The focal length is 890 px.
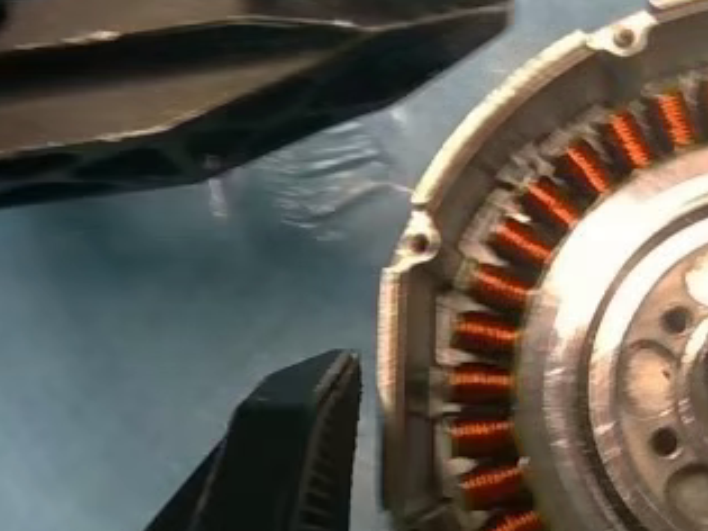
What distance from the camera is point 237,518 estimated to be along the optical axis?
7.1 cm

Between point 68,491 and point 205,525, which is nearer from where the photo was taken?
point 205,525

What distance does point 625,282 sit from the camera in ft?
0.381

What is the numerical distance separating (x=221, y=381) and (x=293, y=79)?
70mm

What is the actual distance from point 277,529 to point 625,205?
7.2cm

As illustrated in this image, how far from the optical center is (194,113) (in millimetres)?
98

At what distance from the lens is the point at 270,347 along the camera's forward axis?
153mm

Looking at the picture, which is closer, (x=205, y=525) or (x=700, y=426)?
(x=205, y=525)

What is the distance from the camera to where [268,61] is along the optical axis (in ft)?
0.321

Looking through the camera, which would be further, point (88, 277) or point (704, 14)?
point (88, 277)

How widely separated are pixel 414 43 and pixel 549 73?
1.04 inches

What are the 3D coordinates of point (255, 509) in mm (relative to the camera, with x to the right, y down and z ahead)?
(-8, 19, 71)

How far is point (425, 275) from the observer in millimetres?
119

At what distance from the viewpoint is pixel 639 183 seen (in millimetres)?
119

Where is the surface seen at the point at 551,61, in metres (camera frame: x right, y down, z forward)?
(0.026, -0.027, 0.117)

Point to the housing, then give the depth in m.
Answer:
(634, 358), 0.114 m

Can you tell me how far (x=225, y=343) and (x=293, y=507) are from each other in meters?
0.086

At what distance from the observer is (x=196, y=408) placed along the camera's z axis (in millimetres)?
154
